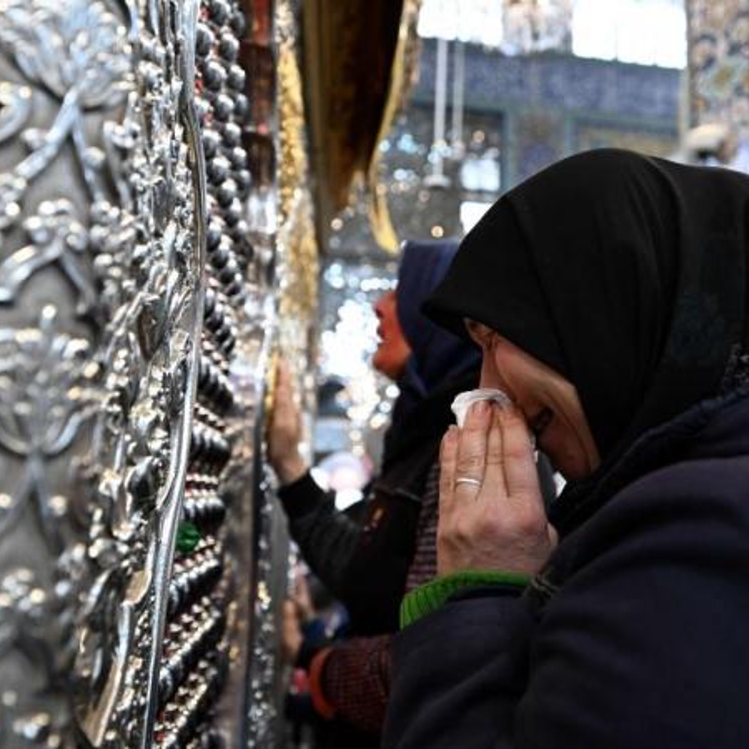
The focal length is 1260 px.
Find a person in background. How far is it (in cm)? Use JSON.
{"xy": [388, 501], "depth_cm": 165.4}
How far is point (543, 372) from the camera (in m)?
1.127
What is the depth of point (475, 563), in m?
1.078
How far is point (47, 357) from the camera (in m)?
0.755
